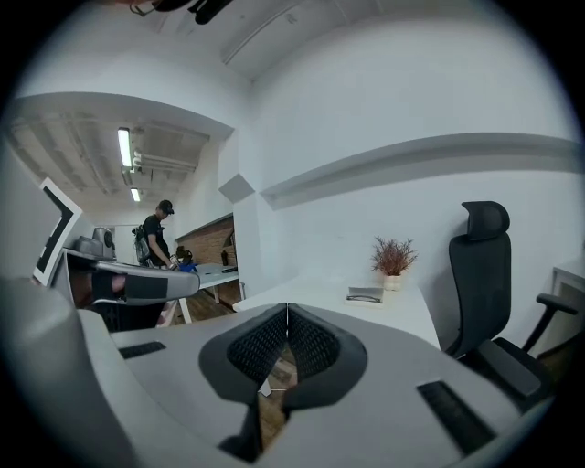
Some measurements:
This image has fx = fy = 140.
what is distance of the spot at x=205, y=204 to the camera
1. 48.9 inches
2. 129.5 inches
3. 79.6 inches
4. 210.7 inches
3. 79.6 inches
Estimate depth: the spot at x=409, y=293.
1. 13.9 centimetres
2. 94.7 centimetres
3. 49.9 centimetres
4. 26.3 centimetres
3. 49.9 centimetres
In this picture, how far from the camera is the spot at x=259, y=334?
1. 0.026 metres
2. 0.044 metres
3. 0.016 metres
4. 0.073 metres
4. 0.073 metres
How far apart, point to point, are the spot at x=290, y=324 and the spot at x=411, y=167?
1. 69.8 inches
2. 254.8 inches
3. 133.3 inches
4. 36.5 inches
4. 36.5 inches
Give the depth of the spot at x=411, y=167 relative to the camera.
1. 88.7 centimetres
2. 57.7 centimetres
2. 57.7 centimetres
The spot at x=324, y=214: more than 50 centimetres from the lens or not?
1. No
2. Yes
2. Yes
